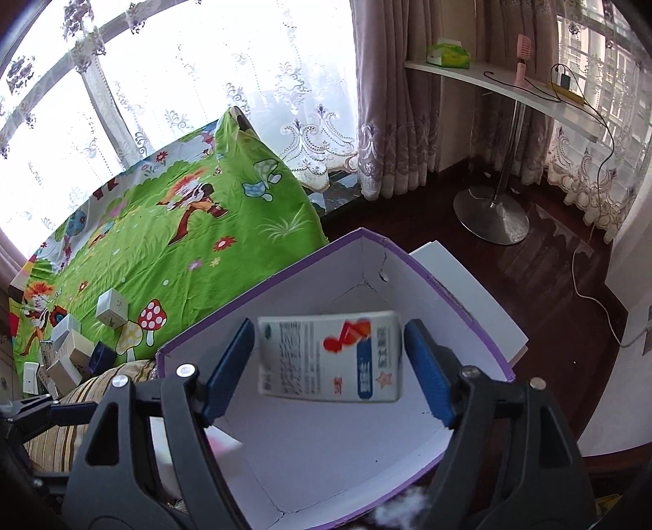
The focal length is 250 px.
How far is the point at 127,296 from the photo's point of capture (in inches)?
11.86

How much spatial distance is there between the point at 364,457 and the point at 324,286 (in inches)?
8.69

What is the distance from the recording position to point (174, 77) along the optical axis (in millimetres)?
512

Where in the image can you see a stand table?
[505, 196]

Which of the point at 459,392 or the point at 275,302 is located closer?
the point at 459,392

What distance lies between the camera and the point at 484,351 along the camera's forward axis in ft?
0.637

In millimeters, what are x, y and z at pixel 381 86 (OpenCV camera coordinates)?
(175, -568, 707)

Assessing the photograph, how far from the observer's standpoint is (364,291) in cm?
36.7

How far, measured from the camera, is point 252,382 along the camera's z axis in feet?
0.937

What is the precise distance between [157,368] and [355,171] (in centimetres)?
113.6

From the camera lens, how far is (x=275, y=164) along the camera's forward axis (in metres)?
0.368

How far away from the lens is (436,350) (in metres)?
0.089

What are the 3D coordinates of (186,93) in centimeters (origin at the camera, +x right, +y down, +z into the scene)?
(-44.3, -49.4, 56.7)

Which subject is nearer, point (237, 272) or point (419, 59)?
point (237, 272)

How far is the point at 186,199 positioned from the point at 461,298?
0.527 meters

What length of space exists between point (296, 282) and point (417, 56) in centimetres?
89.7

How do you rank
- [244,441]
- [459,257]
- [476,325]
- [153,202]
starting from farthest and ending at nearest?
1. [459,257]
2. [153,202]
3. [244,441]
4. [476,325]

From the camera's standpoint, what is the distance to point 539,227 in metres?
0.965
